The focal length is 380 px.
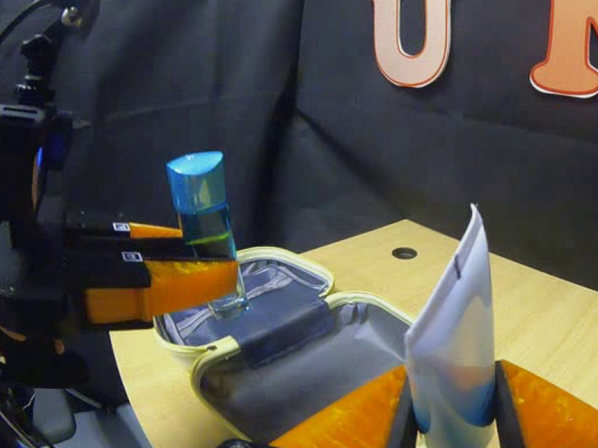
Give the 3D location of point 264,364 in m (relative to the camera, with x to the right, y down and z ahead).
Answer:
(-0.061, 0.206, 0.462)

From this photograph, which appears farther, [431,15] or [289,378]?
[431,15]

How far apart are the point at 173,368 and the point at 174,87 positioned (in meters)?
0.74

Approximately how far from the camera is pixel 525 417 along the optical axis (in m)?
0.08

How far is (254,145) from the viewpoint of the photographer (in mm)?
1072

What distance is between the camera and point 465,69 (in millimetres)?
551

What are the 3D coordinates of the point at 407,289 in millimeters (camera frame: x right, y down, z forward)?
(190, 136, 633)

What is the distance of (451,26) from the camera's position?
54.4 centimetres

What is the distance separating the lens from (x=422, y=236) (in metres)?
0.82

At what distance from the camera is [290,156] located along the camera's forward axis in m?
1.12

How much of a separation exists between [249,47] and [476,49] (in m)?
0.68

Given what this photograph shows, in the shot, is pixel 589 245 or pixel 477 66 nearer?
pixel 589 245

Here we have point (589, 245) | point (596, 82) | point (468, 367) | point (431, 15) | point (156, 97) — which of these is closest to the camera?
point (468, 367)

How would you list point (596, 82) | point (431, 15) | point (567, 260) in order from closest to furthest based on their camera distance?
point (596, 82)
point (567, 260)
point (431, 15)

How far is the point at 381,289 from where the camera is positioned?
0.65 metres

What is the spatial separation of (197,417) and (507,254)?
0.67 metres

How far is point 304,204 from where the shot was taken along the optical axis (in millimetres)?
1144

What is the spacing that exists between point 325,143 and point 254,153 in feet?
0.71

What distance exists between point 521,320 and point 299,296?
0.36 m

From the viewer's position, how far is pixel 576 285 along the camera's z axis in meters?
0.52

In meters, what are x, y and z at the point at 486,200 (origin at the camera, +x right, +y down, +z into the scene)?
(0.356, -0.050, 0.633)

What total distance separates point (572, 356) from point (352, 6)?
0.98 m

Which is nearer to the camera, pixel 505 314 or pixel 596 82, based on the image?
pixel 596 82
